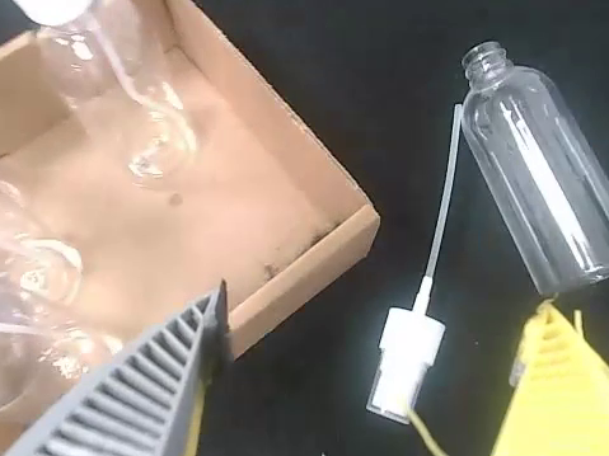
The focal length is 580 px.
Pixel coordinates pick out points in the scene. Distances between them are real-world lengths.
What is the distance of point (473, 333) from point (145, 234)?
0.158 m

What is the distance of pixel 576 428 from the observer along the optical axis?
0.092 m

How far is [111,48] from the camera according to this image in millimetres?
204

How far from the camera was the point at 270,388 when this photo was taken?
25.0 cm

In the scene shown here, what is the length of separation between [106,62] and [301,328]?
0.136 m

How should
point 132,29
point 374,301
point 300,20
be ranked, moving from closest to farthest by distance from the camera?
point 132,29, point 374,301, point 300,20

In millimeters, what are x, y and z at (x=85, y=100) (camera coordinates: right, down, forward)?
(-85, -50, 224)

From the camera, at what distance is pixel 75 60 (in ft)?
0.662

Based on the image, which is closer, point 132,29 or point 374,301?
point 132,29

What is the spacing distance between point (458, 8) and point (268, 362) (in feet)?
0.707

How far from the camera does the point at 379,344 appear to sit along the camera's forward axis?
252 mm

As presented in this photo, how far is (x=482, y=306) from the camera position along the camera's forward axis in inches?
10.14

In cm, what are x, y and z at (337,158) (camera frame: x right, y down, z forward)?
(1.7, -3.5, 28.9)

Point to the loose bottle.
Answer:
[553,200]

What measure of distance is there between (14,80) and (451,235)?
0.214 metres

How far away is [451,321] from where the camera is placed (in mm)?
256

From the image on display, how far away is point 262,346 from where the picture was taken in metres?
0.257
